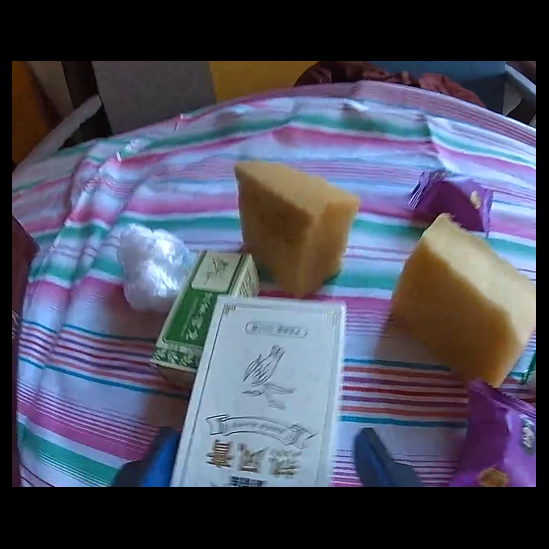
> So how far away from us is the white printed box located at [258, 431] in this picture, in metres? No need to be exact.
0.09 m
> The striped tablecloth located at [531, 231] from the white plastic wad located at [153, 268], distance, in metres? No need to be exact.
0.28 m
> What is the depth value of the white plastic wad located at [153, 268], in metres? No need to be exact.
0.18 m
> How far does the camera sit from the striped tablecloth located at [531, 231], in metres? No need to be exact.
0.20 m
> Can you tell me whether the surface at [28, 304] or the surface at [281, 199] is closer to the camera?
the surface at [281, 199]
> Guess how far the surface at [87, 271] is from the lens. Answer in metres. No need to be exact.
0.22 m
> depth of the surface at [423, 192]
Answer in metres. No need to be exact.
0.20 m
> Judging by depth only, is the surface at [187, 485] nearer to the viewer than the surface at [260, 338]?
yep
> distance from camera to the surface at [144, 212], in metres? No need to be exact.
0.26 m
